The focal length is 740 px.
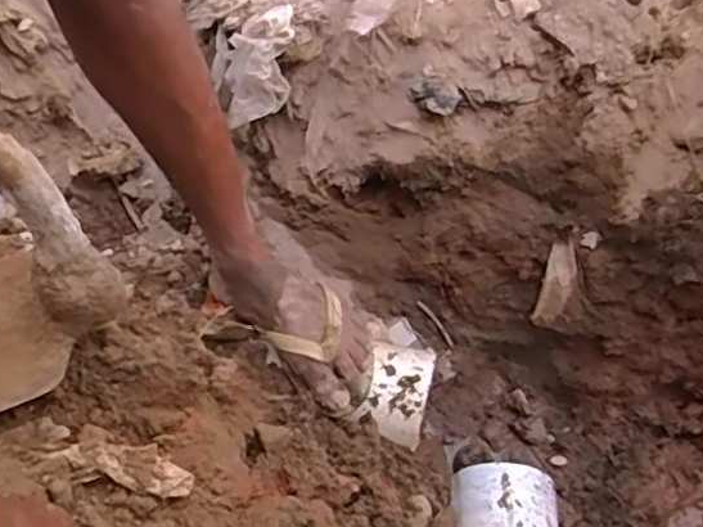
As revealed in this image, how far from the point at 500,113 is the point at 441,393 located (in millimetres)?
346

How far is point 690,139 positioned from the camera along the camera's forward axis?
29.38 inches

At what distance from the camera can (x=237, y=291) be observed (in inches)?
30.44

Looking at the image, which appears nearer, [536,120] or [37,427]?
[37,427]

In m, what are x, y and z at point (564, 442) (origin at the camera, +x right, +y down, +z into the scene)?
(0.260, 0.219, 0.906)

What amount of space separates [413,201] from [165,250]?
0.293m

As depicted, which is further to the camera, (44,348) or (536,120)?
(536,120)

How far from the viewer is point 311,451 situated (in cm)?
73.7

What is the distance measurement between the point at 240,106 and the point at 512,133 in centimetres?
29.0

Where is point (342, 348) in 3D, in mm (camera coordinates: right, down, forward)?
(-9, 89, 769)

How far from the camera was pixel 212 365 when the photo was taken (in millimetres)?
690

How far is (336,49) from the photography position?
78.3 centimetres

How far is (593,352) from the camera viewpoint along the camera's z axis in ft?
2.916

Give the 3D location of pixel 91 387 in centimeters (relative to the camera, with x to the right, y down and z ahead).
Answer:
(-22.6, 10.8, 64.2)

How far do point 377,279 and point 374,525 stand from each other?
285mm

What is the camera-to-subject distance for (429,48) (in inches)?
29.66

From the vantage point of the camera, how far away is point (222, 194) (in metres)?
0.716

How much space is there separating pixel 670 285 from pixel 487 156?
24.4 cm

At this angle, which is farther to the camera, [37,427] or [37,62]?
[37,62]

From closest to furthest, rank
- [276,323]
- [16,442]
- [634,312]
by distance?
1. [16,442]
2. [276,323]
3. [634,312]

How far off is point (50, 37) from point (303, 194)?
0.347 m

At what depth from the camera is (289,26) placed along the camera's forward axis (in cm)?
76.5

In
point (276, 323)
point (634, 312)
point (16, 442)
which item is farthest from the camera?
point (634, 312)
